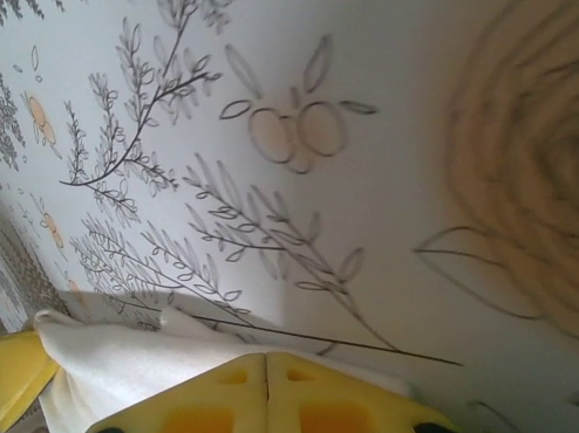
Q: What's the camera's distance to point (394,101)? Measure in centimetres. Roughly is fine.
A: Around 6 centimetres
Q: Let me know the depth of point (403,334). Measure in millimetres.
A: Around 72 millimetres
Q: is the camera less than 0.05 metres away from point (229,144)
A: Nope
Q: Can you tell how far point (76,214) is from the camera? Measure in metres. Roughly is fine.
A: Around 0.16 metres
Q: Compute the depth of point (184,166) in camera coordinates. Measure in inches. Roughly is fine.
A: Around 4 inches
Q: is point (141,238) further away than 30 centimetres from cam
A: Nope
